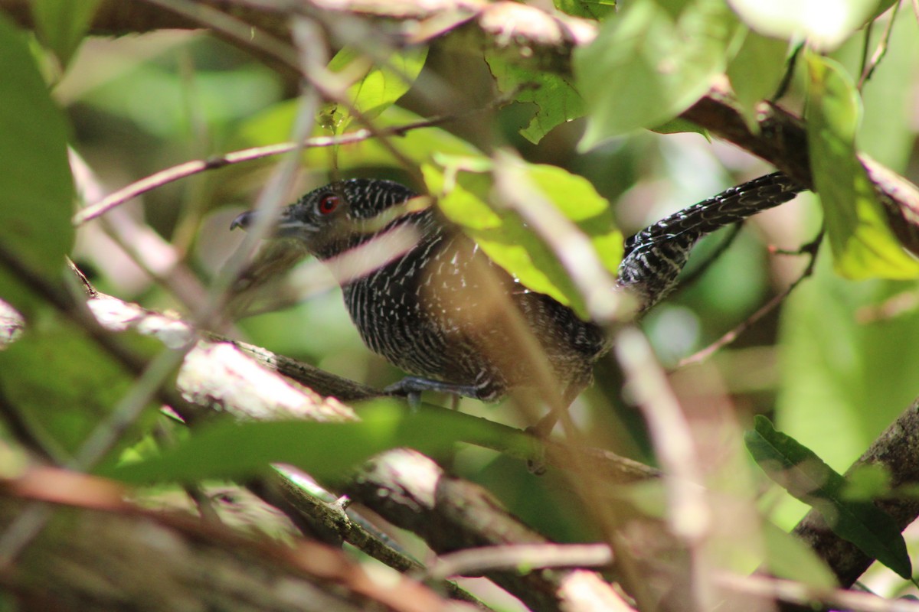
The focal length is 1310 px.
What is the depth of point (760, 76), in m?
0.276
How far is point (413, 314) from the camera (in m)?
0.458
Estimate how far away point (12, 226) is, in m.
0.262
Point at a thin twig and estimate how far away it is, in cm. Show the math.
Location: (238, 159)
Opposite edges: (73, 219), (453, 118)
Size in pixels = sqrt((453 - 73)**2 + (219 - 118)**2) = 393 px
Real size ~ 9.8 cm
Depth = focal length * real size / size in pixels = 1310 * 9.8 / 393 = 32.7 cm
